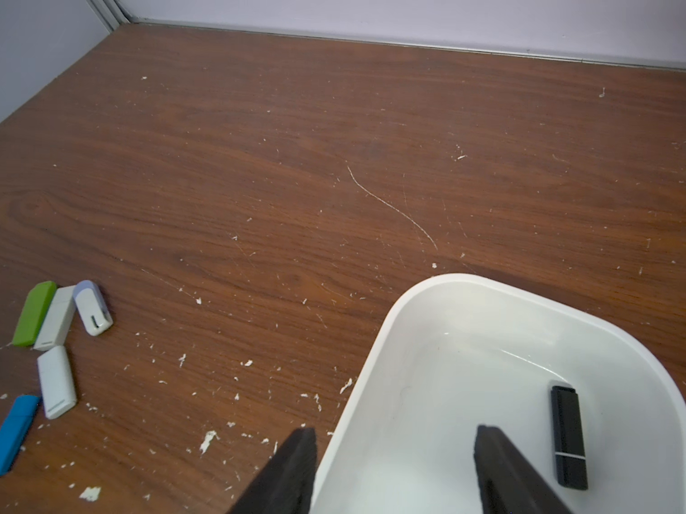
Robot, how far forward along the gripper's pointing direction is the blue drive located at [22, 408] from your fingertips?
The blue drive located at [22, 408] is 0.109 m ahead.
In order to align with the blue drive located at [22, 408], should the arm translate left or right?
Left, I think.
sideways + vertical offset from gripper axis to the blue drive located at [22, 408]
Aligning the claw with the blue drive located at [22, 408] in the gripper's frame takes 0.293 m left and 0.112 m down.
